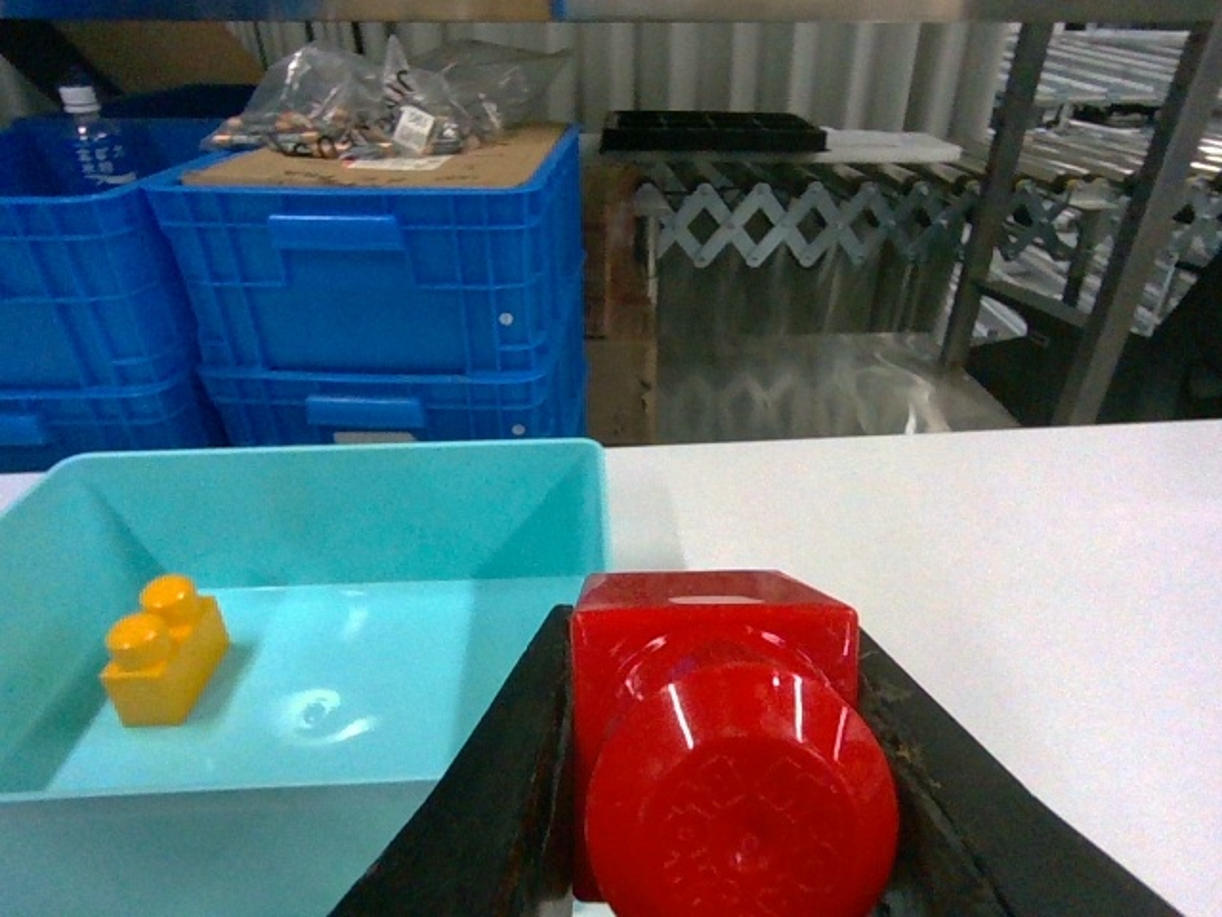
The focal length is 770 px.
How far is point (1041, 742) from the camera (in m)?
0.412
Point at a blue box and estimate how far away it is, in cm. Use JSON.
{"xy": [384, 577], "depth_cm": 49.8}
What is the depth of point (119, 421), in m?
0.664
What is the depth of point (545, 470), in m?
0.468
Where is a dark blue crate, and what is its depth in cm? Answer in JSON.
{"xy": [308, 277], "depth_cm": 63.8}
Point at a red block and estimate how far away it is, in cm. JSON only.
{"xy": [736, 791], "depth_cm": 6.5}
